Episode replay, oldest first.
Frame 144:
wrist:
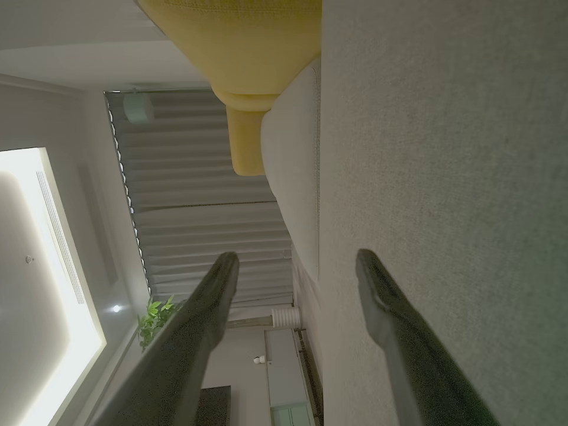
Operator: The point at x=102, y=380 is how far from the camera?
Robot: 10.0 ft
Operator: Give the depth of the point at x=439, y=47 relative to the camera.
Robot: 0.5 ft
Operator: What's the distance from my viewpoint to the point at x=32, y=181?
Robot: 8.3 ft
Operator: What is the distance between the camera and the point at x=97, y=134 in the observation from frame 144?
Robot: 11.6 ft
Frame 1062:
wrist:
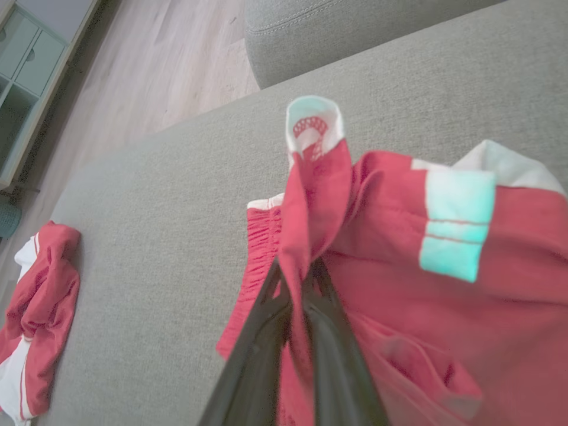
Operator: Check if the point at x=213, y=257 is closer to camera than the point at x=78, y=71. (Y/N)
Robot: Y
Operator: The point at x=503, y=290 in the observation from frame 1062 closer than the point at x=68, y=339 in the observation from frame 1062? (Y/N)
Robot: Y
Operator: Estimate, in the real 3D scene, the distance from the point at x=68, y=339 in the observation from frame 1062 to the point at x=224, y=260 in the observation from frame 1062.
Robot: 0.8 ft
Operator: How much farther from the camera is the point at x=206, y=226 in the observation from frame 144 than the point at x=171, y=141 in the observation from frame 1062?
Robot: 11.8 ft
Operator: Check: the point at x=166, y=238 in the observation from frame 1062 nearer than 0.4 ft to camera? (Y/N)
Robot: N
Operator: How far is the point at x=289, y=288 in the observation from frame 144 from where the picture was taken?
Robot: 14.2 ft
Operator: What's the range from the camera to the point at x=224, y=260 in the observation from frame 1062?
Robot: 0.7 ft
